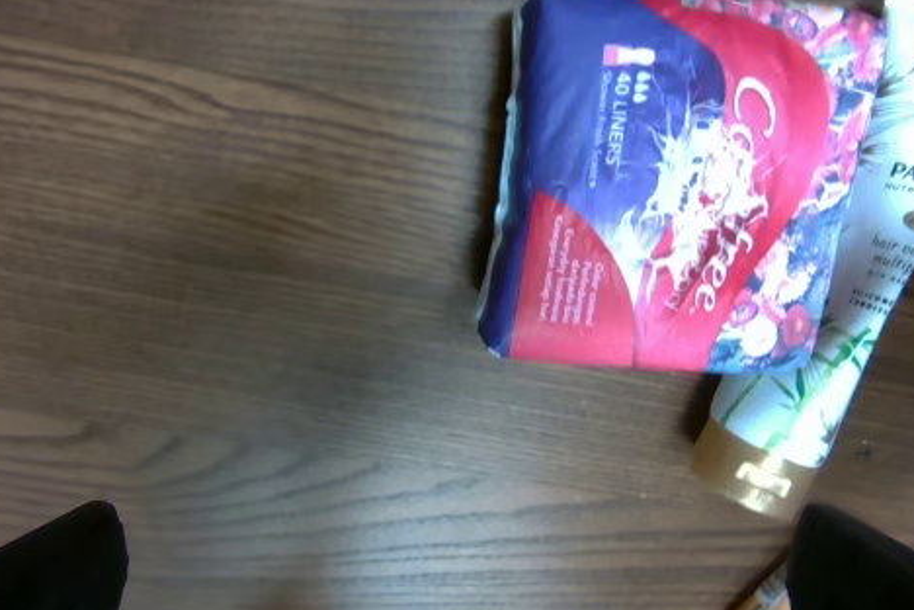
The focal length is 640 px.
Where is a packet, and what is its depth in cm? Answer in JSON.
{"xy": [692, 98], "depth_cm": 20.8}
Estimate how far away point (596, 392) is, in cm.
29.8
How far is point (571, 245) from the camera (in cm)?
22.2
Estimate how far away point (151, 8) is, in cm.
24.9
